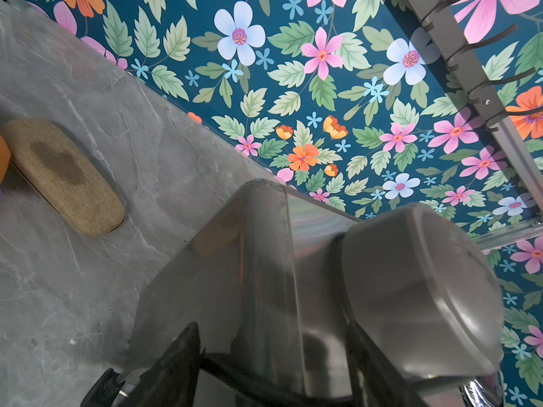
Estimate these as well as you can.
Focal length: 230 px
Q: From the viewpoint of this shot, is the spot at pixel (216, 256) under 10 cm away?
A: no
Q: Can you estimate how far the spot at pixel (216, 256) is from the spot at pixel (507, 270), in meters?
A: 0.861 m
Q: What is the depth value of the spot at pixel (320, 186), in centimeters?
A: 64.2 cm
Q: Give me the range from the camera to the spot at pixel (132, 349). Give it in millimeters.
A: 251 mm
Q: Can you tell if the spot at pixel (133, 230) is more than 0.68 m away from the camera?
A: no
